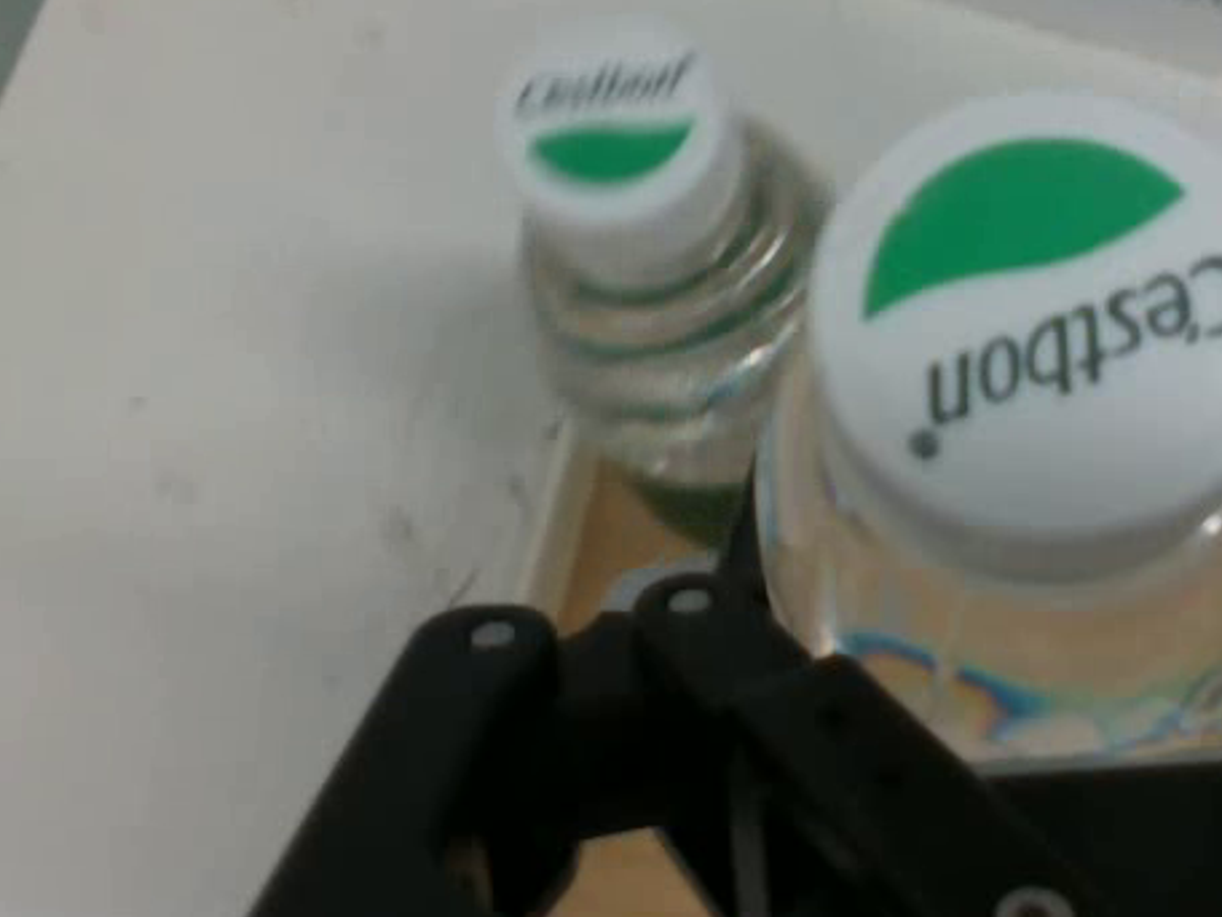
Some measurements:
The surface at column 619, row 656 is 242 millimeters above the table.
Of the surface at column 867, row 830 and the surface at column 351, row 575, the surface at column 351, row 575 is lower.
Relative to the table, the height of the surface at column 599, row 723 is 246 millimeters.
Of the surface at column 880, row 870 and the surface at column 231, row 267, the surface at column 880, row 870 is higher.
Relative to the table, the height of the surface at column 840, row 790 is 278 millimeters.
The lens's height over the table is 388 millimeters.
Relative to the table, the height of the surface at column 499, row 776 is 255 millimeters.
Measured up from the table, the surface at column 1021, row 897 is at 288 millimeters.
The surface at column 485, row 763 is 260 millimeters above the table.
